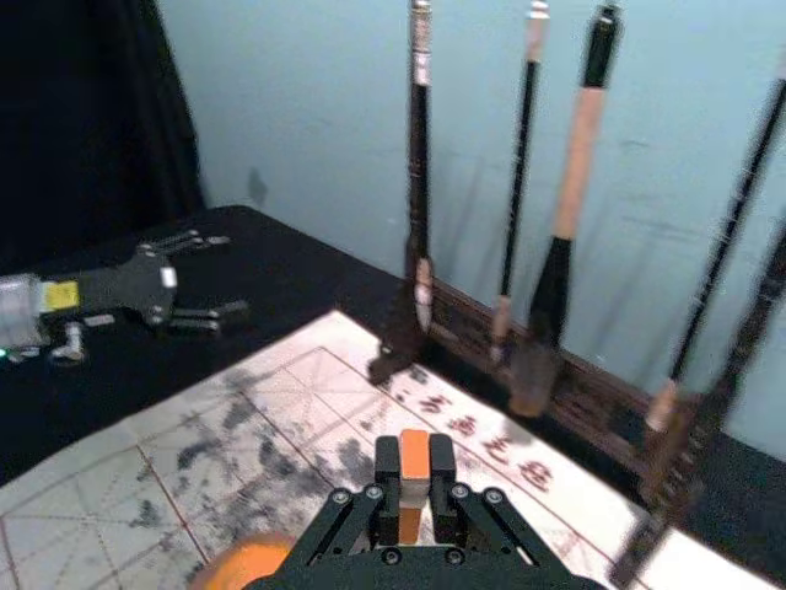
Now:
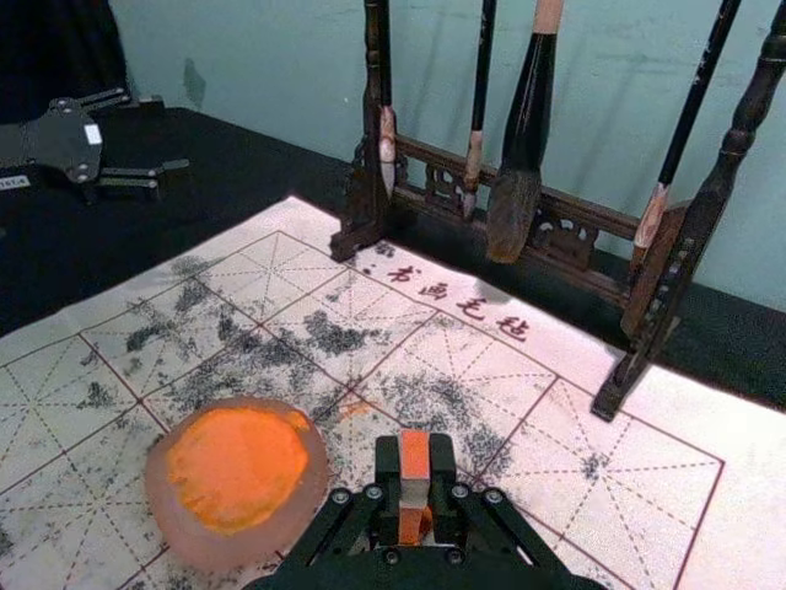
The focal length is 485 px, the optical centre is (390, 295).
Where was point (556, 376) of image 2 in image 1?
[577, 536]
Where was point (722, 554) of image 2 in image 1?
out of view
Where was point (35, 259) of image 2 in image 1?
[105, 363]
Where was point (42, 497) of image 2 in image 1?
out of view
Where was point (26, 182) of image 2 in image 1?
[111, 319]
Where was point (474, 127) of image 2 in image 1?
[502, 292]
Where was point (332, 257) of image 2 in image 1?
[368, 380]
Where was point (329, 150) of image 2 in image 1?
[373, 260]
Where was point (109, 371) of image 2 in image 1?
[160, 489]
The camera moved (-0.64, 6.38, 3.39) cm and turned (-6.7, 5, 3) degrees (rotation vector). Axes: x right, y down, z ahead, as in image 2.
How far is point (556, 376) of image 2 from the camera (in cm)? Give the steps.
In image 1: (577, 536)
Lens distortion: small
Corrected for the turn = (577, 536) rotated by (6.7, -5, -3) degrees = (532, 455)
Disparity in y = 455 - 376 = 79 px
Pixels from centre = 455 - 295 = 160 px
Depth = (focal length × move down - pixels from centre × move ahead) / disparity = (485 × 6.38 - 160 × 3.39) / 79 = (3094.3 - 542.4) / 79 = 2551.9 / 79 = 32.3 cm
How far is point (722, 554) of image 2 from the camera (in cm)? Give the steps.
In image 1: out of view, so can't triangulate
Depth ≈ 23.3 cm
